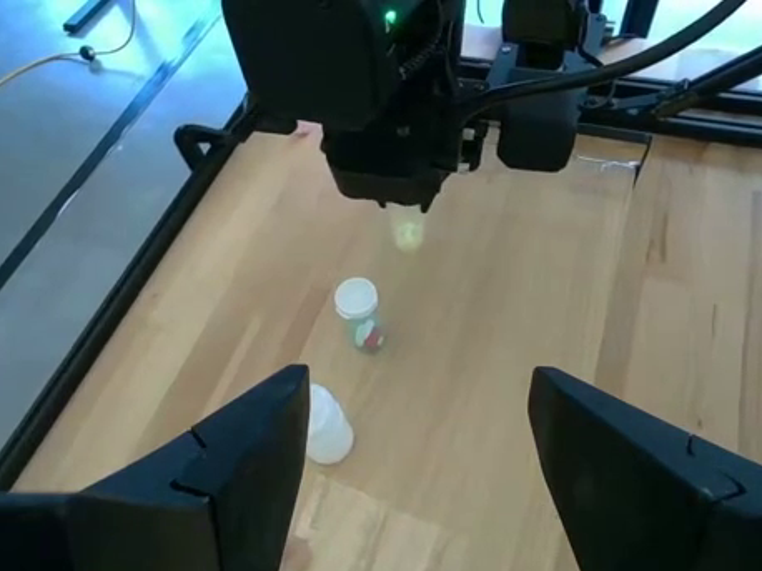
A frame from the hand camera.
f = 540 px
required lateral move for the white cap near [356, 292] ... Left.
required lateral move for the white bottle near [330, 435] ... Left.
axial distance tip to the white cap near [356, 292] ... 220 millimeters.
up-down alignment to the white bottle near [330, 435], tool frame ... Down: 121 millimeters.
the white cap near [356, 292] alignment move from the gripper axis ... Left: 20 millimeters, down: 52 millimeters.
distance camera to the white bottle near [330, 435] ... 310 millimeters.
